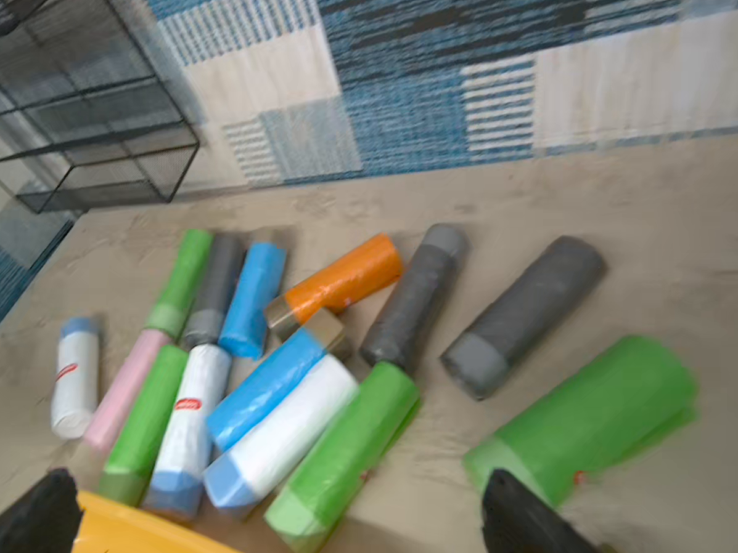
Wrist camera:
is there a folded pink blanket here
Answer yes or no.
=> no
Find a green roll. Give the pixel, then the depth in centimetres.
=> (591,412), 31.3 centimeters
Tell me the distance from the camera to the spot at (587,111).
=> roughly 50.1 centimeters
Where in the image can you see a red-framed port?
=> not found
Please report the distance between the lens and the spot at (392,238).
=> roughly 50.2 centimeters
